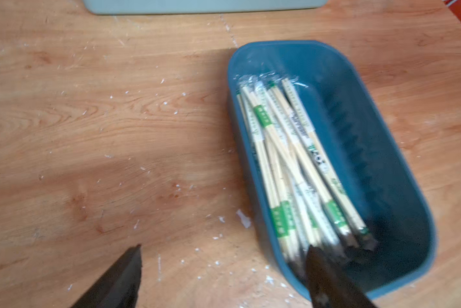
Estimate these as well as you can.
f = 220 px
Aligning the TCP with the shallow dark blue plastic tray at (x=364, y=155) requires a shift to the right.
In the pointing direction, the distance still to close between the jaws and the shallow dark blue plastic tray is 15.9 cm.
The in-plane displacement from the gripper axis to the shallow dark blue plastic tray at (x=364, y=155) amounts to 17.3 cm right and 5.1 cm down.
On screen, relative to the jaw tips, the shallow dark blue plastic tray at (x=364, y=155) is higher.
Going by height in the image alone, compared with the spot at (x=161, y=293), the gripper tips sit higher.
